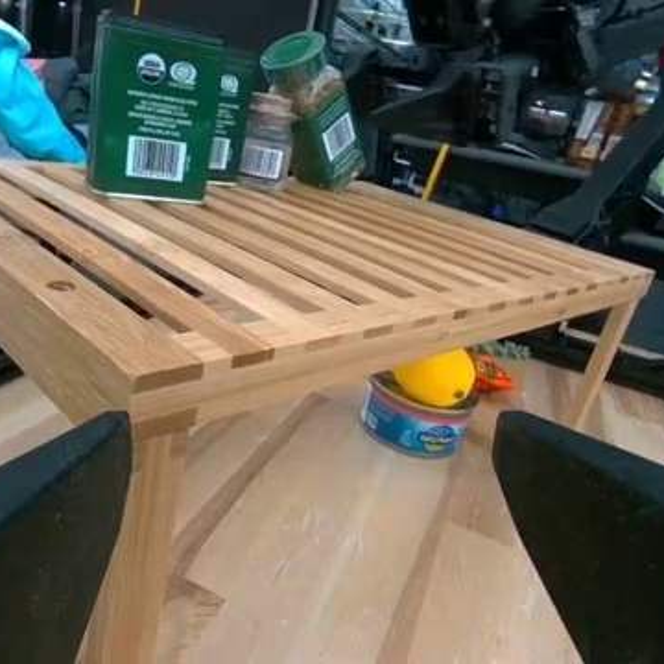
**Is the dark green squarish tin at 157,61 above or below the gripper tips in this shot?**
Above

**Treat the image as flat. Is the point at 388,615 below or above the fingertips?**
Below

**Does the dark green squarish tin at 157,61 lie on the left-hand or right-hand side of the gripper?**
Left

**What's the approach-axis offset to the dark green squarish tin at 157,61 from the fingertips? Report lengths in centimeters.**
21 cm

